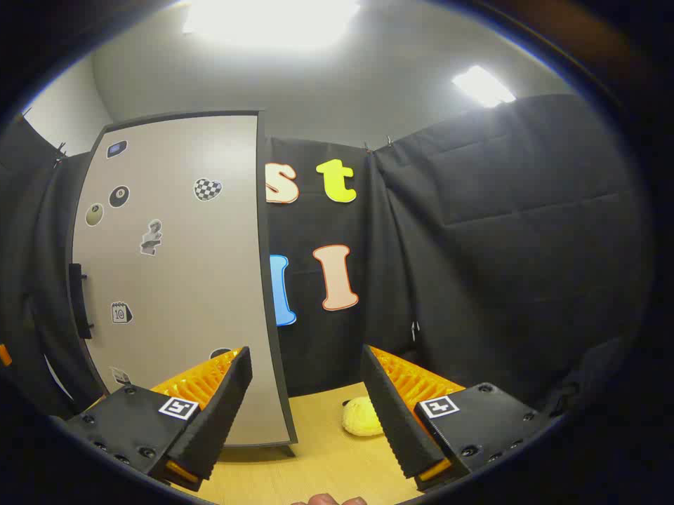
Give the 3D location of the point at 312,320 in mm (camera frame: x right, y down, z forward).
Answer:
(-111, 361, 1003)

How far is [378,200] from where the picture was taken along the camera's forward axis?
3.252 feet

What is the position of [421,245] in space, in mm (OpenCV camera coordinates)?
(326, -33, 817)

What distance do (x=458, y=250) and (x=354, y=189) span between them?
2.261 feet

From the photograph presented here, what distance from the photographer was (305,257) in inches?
41.49

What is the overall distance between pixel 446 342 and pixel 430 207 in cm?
56.7

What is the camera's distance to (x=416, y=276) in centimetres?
81.4

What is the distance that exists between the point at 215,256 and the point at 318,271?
76.8 cm

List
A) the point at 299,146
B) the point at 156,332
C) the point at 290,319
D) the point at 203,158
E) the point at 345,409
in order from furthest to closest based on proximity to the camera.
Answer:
the point at 299,146
the point at 290,319
the point at 345,409
the point at 203,158
the point at 156,332

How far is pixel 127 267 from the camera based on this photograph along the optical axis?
0.242m

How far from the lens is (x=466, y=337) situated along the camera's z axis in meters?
0.626

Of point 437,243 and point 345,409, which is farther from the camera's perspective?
point 437,243

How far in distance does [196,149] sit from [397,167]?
0.861 meters

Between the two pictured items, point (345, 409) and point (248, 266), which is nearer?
point (248, 266)

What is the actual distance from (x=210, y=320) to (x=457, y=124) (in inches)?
44.56

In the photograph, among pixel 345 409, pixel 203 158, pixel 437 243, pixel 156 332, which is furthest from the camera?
pixel 437 243

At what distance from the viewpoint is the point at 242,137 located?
0.353m

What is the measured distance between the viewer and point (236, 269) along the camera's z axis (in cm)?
32.6

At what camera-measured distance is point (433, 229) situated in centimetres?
78.8

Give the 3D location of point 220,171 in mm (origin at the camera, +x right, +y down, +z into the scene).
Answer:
(-199, -164, 330)

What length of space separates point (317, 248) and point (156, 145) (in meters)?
0.876

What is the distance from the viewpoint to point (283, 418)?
32.6cm

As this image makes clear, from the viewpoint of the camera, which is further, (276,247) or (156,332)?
(276,247)
